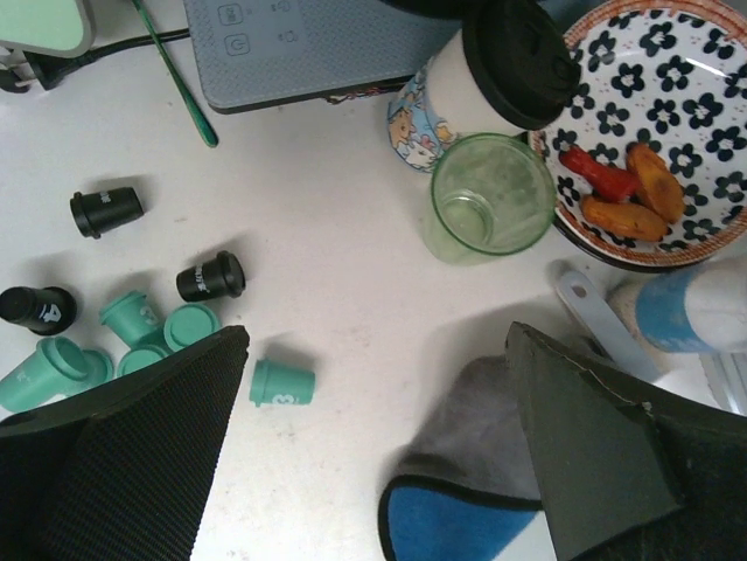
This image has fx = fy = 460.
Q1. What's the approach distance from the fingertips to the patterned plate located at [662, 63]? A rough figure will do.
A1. 29 centimeters.

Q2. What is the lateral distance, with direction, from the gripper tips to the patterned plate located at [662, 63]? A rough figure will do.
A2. 24 centimeters right.

